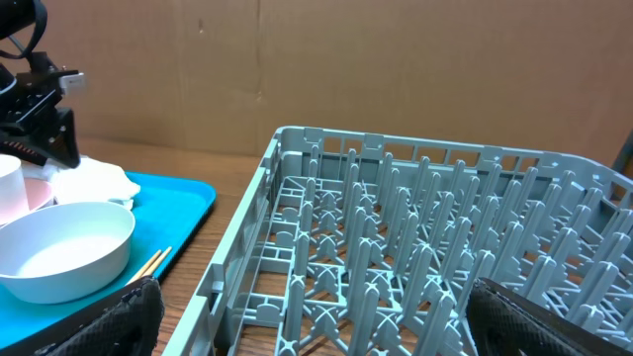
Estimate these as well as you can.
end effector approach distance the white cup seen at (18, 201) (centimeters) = 22
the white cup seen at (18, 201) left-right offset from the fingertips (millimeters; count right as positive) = -317
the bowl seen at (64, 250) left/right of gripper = left
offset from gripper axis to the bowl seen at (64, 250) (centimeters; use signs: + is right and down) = (-27, 14)
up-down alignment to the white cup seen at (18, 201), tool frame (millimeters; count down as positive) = 94
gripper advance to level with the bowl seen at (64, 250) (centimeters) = 20
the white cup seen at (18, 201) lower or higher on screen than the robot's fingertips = higher
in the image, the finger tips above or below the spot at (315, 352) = above
